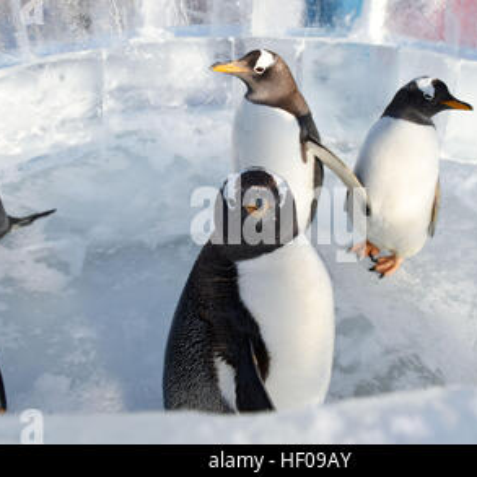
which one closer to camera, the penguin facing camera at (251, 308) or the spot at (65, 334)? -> penguin facing camera at (251, 308)
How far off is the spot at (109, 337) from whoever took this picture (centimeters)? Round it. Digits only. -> 185
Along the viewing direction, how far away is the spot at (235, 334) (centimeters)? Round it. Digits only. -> 137
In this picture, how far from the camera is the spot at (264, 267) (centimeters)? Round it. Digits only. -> 144
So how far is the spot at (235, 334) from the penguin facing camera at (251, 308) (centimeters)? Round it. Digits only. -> 7
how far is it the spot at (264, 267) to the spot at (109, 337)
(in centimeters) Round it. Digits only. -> 65
